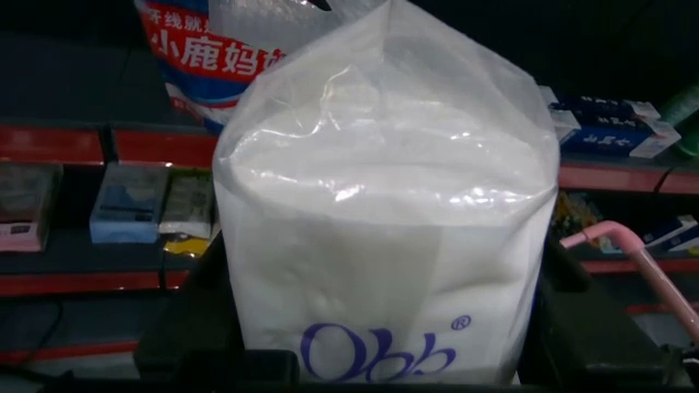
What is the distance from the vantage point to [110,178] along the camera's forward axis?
73.7 centimetres

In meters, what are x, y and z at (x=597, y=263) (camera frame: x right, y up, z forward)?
(0.698, -0.196, 1.010)

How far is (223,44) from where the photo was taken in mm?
335

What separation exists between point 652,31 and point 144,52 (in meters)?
0.936

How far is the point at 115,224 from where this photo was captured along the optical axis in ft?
2.256

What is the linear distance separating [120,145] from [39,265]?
46.2 cm

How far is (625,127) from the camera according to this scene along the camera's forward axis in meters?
0.571

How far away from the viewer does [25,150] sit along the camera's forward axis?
36.6cm

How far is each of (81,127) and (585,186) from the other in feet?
2.277

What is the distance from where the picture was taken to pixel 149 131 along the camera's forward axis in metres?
0.386

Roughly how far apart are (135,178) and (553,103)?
0.787 metres

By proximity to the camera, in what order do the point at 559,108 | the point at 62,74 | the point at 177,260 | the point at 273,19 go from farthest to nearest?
the point at 177,260 > the point at 559,108 > the point at 62,74 > the point at 273,19

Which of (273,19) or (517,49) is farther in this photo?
(517,49)

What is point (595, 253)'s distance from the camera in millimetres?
1002

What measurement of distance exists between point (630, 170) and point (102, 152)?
757 mm

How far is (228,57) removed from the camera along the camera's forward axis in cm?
34.3

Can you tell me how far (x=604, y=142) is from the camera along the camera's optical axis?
56.6 cm

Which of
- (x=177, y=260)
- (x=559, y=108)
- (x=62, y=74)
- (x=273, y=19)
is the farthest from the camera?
(x=177, y=260)

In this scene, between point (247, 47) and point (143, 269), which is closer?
point (247, 47)

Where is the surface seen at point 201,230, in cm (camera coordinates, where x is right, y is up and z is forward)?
(-29.8, -7.5, 73.2)

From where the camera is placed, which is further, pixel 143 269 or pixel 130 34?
pixel 143 269

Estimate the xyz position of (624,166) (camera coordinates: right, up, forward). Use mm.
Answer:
(446, 44, 583)

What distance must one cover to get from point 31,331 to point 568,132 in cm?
127.5
